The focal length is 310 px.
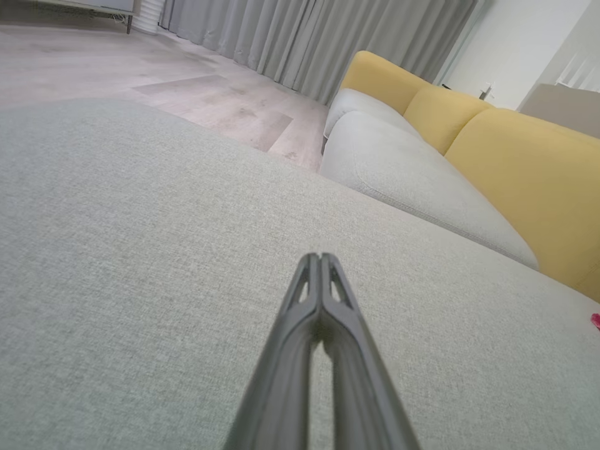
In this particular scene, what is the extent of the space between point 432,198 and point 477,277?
1.261 ft

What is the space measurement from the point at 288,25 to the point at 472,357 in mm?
3748

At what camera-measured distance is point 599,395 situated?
25.9 cm

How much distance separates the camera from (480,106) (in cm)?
155.6

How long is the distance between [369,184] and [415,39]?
325.6 cm

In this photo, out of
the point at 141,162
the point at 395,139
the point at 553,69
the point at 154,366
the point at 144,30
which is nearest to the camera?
the point at 154,366

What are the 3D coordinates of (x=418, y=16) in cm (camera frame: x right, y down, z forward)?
(119.8, -211.5, 304.6)

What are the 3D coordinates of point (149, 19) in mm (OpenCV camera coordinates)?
(-1311, -1795, 2731)

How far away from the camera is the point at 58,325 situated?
153 millimetres

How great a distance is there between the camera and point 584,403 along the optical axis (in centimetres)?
24.3

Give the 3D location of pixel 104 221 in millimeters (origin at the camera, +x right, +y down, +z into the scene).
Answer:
(-135, -2, 216)

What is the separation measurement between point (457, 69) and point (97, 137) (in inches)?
128.12

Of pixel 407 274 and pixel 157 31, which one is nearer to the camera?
pixel 407 274

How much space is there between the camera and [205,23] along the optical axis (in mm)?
3345

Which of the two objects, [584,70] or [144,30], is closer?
[584,70]

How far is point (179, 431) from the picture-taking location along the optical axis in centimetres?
13.7

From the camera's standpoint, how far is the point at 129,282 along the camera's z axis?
18.4 centimetres

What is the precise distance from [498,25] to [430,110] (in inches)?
41.65

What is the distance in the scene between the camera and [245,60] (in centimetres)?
347.1

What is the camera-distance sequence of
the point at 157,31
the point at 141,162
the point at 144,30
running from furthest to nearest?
the point at 157,31 > the point at 144,30 > the point at 141,162

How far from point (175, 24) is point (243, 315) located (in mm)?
4088

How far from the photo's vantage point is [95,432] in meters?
0.13

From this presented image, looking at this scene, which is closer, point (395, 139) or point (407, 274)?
point (407, 274)
